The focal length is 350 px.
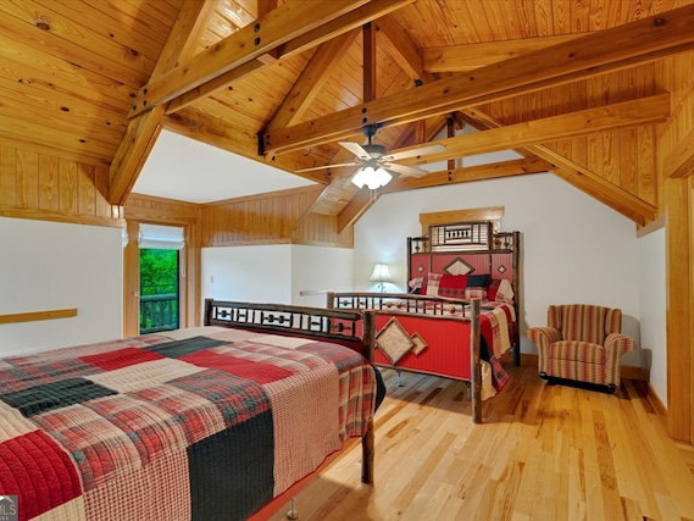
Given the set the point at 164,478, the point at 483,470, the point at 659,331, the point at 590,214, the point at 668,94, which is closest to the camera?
the point at 164,478

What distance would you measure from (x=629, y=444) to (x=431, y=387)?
168cm

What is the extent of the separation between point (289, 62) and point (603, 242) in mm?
4186

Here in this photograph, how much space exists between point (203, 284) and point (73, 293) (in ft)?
9.89

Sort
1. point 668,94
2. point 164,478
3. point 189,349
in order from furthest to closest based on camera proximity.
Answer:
point 668,94 > point 189,349 > point 164,478

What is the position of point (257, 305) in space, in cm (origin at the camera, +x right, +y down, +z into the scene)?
(-64, 32, 250)

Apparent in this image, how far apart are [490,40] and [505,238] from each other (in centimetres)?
256

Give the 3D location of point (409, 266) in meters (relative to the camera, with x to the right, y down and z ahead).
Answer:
(0.97, 0.10, 5.60)

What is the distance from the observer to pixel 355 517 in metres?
1.89

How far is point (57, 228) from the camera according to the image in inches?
117

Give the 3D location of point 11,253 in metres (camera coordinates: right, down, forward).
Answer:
(-2.70, -0.06, 2.71)

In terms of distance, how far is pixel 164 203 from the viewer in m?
5.61

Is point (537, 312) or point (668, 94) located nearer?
point (668, 94)

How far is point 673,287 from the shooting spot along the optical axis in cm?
278

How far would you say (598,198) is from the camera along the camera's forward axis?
4.32m

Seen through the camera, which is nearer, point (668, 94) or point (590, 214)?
point (668, 94)

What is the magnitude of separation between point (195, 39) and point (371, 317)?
239 cm

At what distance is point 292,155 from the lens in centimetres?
432

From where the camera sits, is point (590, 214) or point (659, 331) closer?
point (659, 331)

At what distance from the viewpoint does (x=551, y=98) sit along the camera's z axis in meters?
3.50

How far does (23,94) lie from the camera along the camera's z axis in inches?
95.7

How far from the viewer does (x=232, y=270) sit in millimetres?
5746

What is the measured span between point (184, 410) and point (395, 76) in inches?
169
